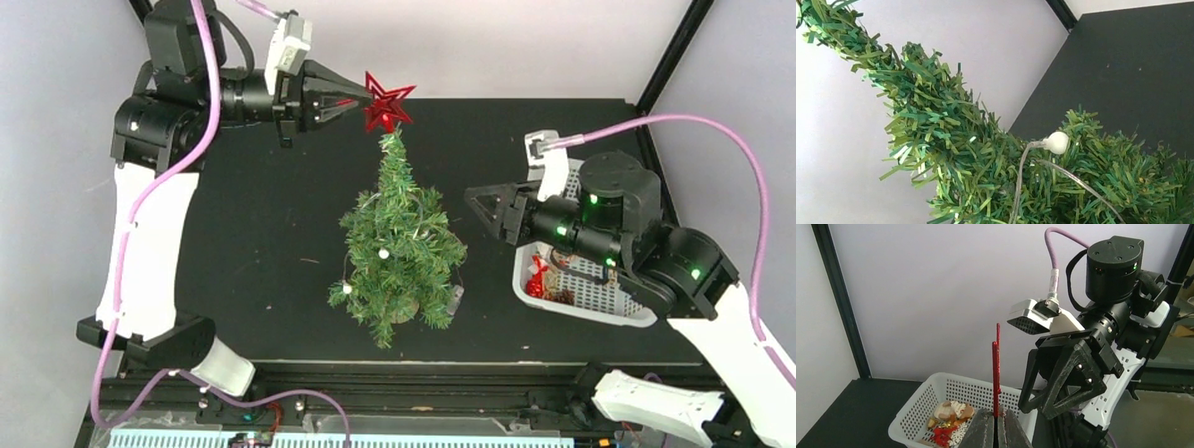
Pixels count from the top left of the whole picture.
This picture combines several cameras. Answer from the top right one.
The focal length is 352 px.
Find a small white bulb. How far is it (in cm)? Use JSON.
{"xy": [1057, 141], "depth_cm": 23.4}
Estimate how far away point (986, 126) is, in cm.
18.8
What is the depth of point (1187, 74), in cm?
63.9
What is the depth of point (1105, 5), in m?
0.89
